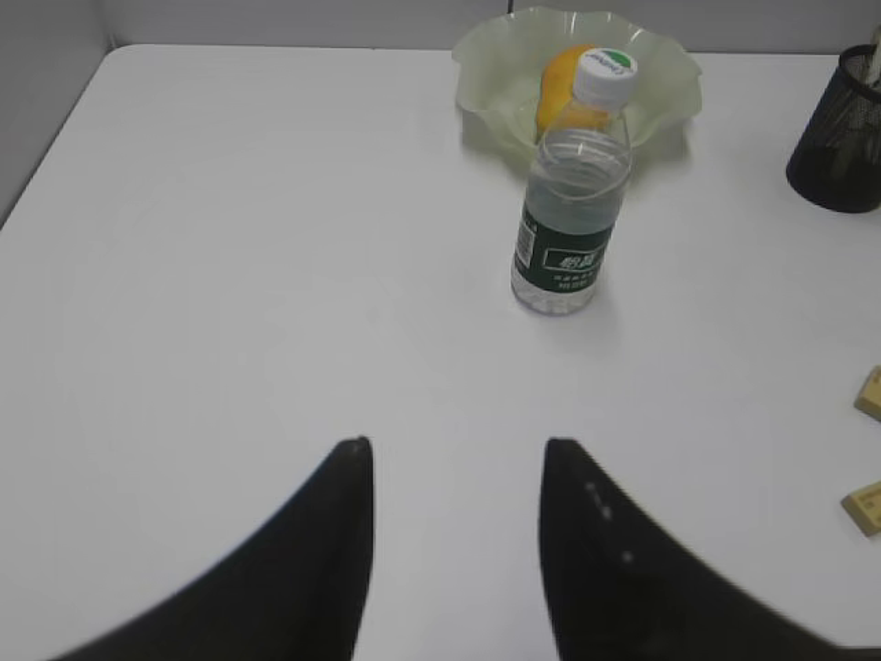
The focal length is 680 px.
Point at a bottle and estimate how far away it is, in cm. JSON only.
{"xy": [580, 172], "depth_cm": 37.2}
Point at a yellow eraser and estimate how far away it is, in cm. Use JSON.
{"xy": [861, 503], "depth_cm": 36.2}
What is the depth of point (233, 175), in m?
0.544
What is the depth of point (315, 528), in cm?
8.7
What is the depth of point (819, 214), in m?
0.537
